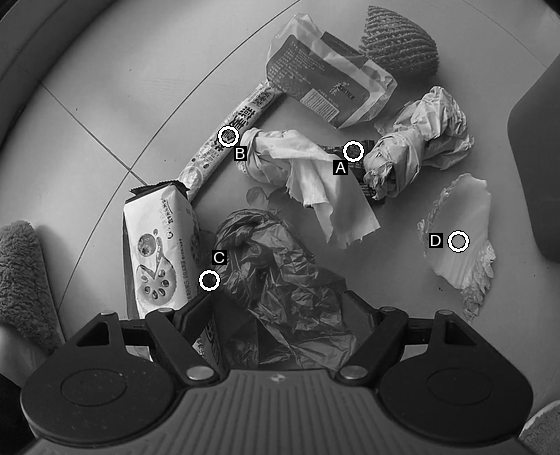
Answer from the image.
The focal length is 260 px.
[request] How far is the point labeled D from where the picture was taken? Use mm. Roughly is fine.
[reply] about 180 millimetres
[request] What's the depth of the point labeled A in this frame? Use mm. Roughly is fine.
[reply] about 197 millimetres
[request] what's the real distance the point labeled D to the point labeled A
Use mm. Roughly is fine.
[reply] about 115 millimetres
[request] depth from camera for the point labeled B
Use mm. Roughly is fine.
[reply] about 222 millimetres
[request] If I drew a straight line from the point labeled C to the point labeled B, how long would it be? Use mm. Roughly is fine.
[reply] about 127 millimetres
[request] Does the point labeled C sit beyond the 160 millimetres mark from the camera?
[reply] yes
